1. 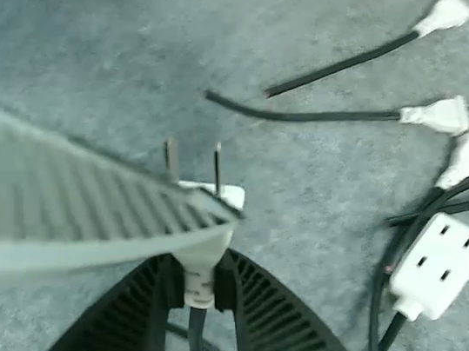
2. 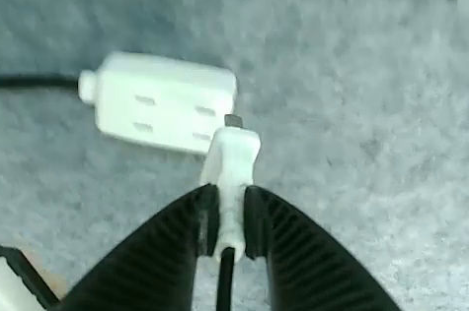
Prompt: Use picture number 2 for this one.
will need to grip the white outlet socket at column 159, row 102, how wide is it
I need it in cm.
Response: 3.3

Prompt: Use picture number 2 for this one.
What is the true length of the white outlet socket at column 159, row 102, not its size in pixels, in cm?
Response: 5.5

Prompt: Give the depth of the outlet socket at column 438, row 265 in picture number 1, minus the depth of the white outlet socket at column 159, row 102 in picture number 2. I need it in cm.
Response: 3.9

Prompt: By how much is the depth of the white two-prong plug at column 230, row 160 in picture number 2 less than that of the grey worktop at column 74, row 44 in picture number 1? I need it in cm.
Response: 10.5

